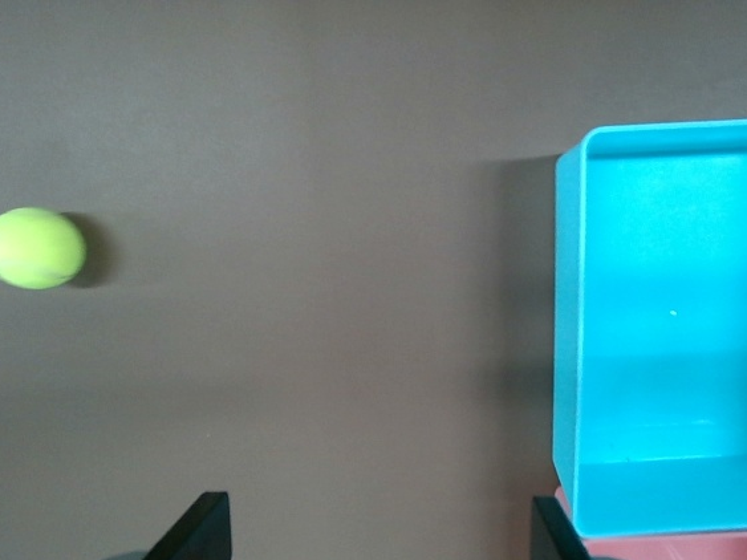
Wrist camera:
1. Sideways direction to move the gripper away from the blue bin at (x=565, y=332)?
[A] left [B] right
[A] left
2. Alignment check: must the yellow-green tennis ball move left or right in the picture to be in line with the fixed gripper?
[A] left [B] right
[B] right
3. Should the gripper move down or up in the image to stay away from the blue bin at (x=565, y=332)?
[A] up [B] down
[B] down
